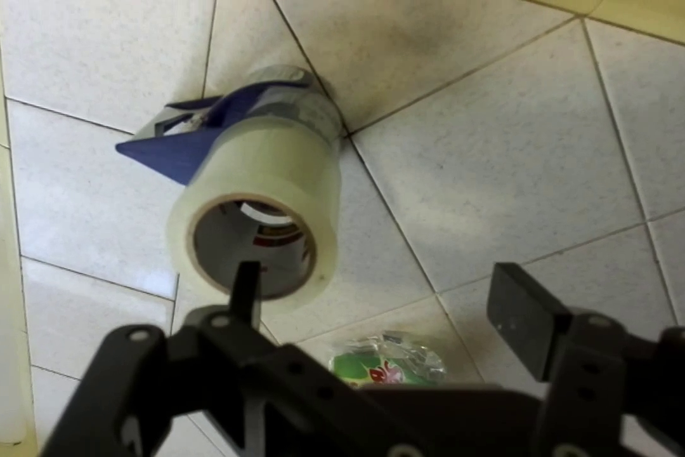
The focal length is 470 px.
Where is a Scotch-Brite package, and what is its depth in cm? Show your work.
Pixel: (380, 359)
Edges: (330, 359), (439, 357)
Size in pixels = √((439 − 330)² + (359 − 357)²) = 109 px
Real size ≈ 6.6 cm
Distance = focal length × real size ÷ size in pixels = 470 × 6.6 ÷ 109 = 28.5 cm
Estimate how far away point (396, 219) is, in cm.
25.1
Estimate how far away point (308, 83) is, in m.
0.215
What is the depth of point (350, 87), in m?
0.222
